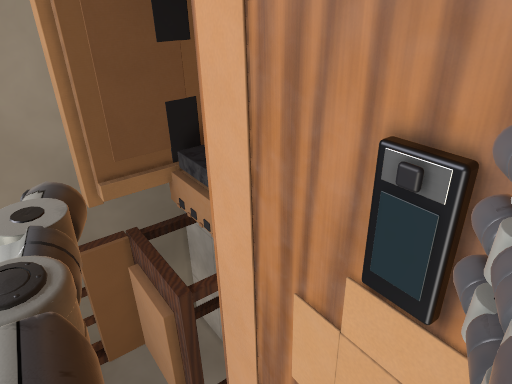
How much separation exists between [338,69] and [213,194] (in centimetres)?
36.0

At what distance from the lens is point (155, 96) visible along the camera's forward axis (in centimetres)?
192.5

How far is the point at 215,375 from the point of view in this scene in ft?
9.737

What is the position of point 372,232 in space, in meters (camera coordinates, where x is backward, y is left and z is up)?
(-0.364, -0.112, -0.039)

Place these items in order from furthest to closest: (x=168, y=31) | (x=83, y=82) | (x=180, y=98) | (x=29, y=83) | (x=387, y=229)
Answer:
(x=29, y=83) → (x=180, y=98) → (x=168, y=31) → (x=83, y=82) → (x=387, y=229)

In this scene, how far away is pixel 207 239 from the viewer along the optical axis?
112.62 inches

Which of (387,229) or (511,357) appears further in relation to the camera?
(387,229)

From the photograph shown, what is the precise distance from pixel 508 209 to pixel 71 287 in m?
0.150

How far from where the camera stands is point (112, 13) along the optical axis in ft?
5.495

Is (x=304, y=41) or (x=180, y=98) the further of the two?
(x=180, y=98)

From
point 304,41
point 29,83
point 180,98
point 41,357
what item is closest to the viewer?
point 41,357

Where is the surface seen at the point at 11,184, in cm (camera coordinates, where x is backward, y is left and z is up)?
(-227.8, 147.0, 4.5)

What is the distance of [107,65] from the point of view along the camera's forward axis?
1.740 meters

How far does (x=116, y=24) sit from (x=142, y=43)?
0.454ft

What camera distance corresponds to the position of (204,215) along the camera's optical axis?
1.888 metres

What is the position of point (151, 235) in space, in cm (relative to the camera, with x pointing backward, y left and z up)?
(-222.5, 61.3, -25.5)

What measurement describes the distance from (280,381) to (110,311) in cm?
186.0

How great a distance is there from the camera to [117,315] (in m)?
2.299

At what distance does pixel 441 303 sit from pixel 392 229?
0.079 metres

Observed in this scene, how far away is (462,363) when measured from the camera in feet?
1.122

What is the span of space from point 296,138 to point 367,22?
0.507 ft

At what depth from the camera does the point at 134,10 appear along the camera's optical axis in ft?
5.654

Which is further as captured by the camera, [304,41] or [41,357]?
[304,41]
